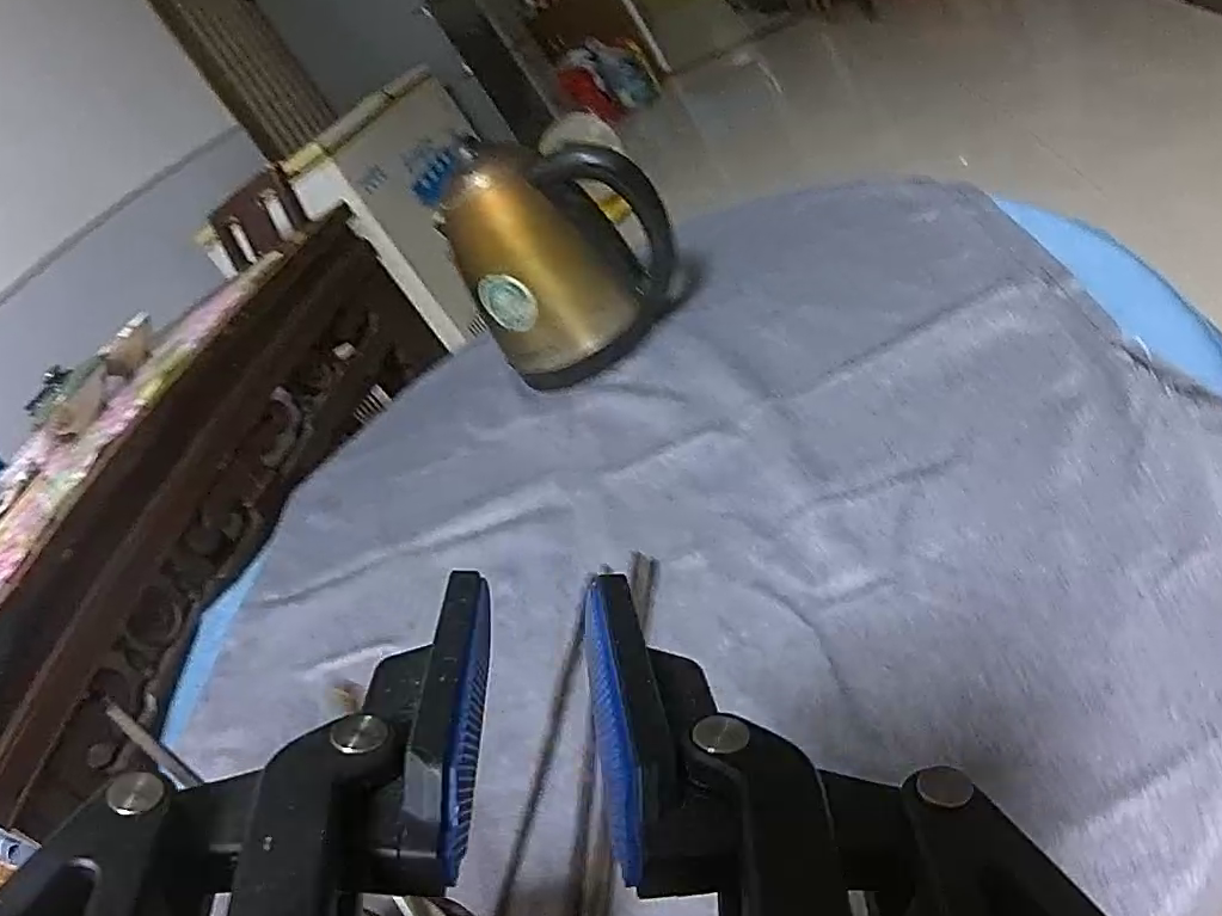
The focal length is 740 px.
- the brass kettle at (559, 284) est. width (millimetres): 182
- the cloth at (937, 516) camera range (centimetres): 34
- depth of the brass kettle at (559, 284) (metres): 0.62
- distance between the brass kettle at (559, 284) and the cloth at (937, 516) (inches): 15
